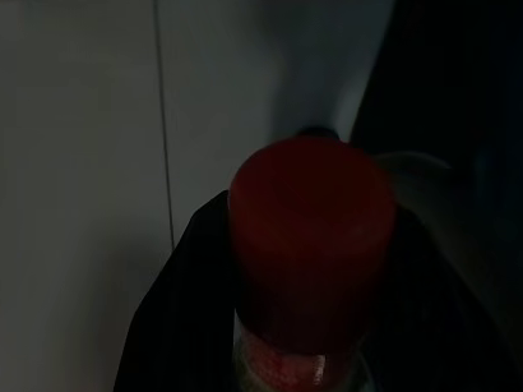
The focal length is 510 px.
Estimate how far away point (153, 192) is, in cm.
65.3
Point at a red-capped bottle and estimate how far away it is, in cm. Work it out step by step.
Location: (310, 202)
Opposite edges: (240, 295), (374, 295)
Apparent size = 374 - 240 = 134 px
True size ≈ 2.0 cm
Depth = focal length × true size / apparent size = 510 × 2.0 / 134 = 7.6 cm
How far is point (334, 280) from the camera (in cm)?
7.0
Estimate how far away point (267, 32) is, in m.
0.641
